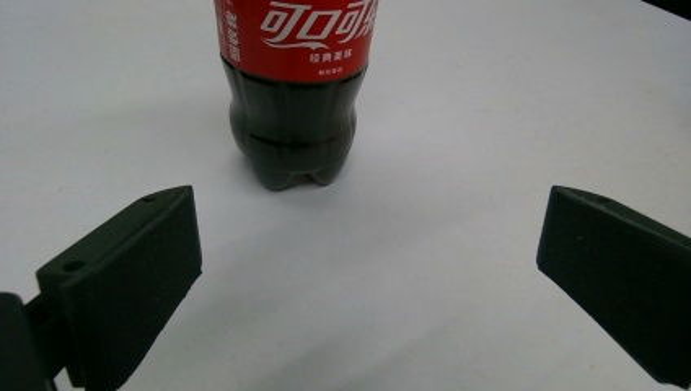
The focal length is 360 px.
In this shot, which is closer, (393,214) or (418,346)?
(418,346)

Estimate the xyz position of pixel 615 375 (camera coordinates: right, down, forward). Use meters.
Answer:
(0.107, 0.071, 0.139)

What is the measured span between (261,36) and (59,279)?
94mm

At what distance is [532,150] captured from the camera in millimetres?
228

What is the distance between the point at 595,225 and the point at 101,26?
32.9 centimetres

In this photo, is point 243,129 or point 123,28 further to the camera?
point 123,28

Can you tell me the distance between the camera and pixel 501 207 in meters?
0.19

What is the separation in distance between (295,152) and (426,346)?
0.10m

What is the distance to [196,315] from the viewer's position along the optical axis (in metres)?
0.14

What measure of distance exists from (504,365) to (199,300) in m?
0.12

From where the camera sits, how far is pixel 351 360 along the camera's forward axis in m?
0.13

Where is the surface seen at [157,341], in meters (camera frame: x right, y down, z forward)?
(-0.068, 0.053, 0.127)

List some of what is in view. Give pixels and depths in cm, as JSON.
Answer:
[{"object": "bottle", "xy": [294, 123], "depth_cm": 14.5}]

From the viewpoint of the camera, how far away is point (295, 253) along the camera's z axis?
0.16 metres

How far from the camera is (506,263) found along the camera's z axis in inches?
6.63

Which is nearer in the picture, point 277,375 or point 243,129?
point 277,375

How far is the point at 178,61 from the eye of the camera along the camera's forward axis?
24.5cm

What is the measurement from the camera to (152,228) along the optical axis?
0.229 ft
